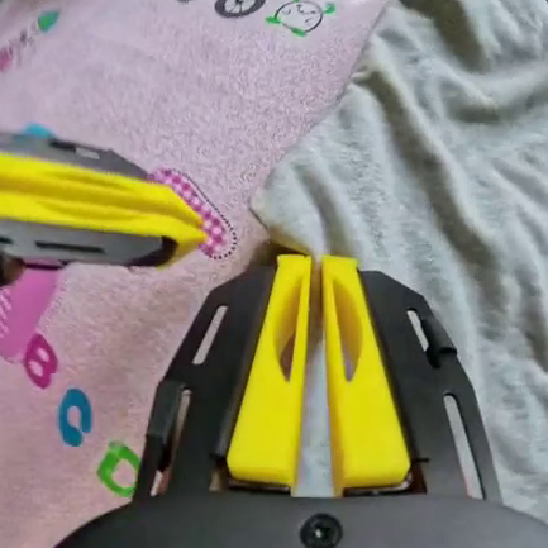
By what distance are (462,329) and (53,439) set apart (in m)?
0.33

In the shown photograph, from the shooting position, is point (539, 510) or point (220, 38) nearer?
point (539, 510)

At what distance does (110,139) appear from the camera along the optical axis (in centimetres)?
30.1

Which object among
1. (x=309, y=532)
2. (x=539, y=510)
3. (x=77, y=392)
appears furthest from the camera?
(x=77, y=392)

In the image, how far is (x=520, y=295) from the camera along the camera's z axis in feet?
0.66

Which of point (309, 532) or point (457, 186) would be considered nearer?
point (309, 532)

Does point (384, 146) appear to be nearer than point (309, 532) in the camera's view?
No

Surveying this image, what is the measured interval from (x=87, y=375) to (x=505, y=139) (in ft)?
1.25

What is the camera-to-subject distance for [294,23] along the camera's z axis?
0.30 m

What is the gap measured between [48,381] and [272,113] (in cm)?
29.3

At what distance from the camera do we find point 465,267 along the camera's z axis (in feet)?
0.71

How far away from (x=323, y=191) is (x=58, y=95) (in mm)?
324

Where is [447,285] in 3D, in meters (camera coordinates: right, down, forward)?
(0.116, 0.008, 0.220)

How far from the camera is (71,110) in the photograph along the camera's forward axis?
31.9 cm

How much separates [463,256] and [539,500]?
190 mm

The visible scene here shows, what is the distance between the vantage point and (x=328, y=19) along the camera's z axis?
301mm

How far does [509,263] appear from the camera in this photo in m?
0.21

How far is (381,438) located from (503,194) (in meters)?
0.24

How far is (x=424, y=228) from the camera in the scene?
0.23 meters

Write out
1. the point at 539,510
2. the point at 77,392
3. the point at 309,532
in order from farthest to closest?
the point at 77,392 → the point at 539,510 → the point at 309,532

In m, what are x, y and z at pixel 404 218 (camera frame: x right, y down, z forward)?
(0.091, -0.039, 0.235)

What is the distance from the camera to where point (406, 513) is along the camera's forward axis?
0.05 metres

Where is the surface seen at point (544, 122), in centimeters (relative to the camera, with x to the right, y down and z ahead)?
(22.6, -12.8, 22.7)
